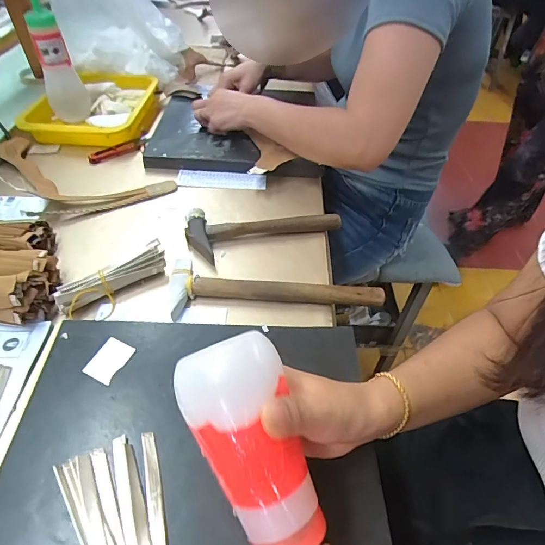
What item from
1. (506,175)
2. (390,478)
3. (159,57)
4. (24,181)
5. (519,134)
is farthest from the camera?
(519,134)

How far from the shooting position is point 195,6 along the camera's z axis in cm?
127.4

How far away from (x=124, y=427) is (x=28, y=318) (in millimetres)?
186

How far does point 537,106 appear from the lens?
1316 mm

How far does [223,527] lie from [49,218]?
0.446m

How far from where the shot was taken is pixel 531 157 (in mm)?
1215

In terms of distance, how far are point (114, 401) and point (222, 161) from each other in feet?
1.348

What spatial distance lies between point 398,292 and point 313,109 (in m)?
0.800

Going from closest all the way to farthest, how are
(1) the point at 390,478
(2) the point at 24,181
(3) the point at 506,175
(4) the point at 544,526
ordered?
(4) the point at 544,526 → (1) the point at 390,478 → (2) the point at 24,181 → (3) the point at 506,175

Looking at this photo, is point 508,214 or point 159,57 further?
point 508,214

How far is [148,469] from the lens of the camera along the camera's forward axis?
30.7cm

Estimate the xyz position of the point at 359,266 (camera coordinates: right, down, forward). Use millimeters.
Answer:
(170, -12, 755)

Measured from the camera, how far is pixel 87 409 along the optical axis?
33.9 centimetres

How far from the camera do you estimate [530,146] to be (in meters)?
1.200

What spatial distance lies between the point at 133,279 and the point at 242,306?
13.2 centimetres

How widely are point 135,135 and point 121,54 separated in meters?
0.213

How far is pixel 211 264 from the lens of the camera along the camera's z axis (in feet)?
1.614

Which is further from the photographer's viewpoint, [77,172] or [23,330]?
[77,172]

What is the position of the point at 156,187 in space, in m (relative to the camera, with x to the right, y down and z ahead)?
(-0.176, -0.129, 0.586)

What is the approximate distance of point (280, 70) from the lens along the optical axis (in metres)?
0.772

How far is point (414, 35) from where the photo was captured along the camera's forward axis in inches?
17.81

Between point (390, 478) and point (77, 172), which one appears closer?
point (390, 478)

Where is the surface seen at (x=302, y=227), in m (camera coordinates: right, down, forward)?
(0.042, -0.064, 0.545)
